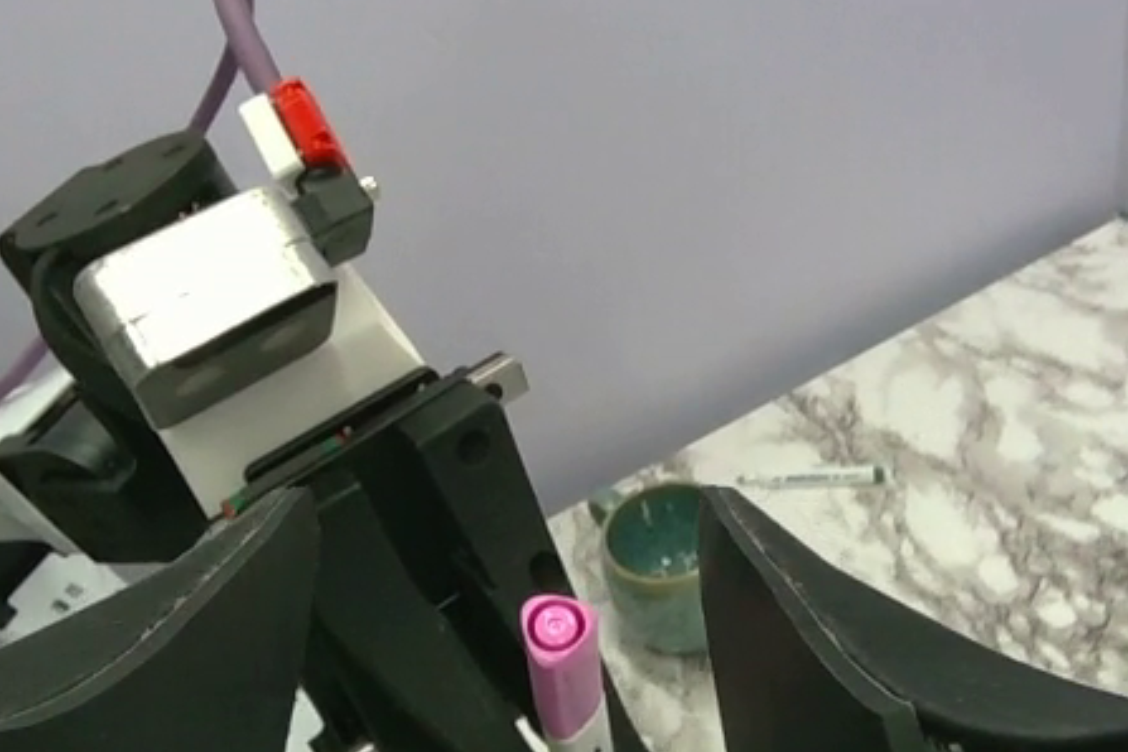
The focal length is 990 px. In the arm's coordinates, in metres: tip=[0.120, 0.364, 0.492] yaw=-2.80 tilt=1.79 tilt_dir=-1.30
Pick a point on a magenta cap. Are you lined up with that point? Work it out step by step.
Magenta cap: pixel (556, 624)
Spot straight below the gripper: (545, 607)
Gap right in the picture ≈ 0.002 m
Gap up in the picture ≈ -0.004 m
Picture right, in the arm's axes = (cos(yaw), sin(yaw)) = (cos(-2.80), sin(-2.80)) = (-0.942, -0.335)
Picture up, in the arm's axes = (-sin(yaw), cos(yaw)) = (0.335, -0.942)
Move = gap right * picture right + gap up * picture up = 0.002 * (-0.942, -0.335) + (-0.004) * (0.335, -0.942) = (-0.003, 0.003) m
Goal = tip + move = (0.120, 0.364) + (-0.003, 0.003) = (0.117, 0.367) m
Distance to move = sqrt((-0.003)^2 + 0.003^2) = 0.004 m
Lined up (within 0.02 m)? 0.004 < 0.02, so yes
